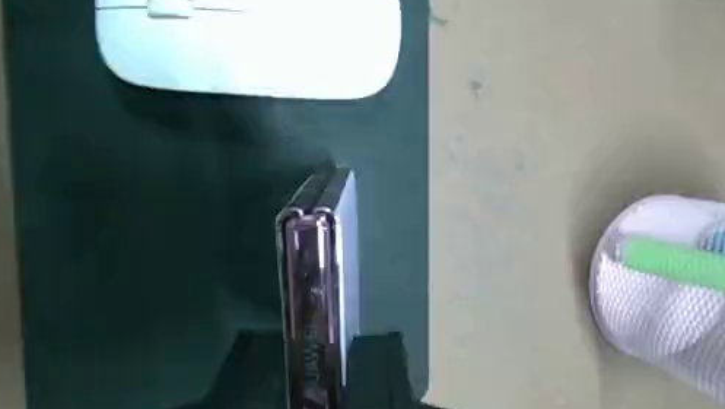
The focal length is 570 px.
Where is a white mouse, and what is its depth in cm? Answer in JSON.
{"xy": [203, 10], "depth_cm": 20.4}
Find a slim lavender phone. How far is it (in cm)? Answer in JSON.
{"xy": [317, 227], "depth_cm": 12.0}
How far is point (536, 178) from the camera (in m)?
0.264
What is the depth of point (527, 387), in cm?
27.3
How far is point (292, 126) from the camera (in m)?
0.234
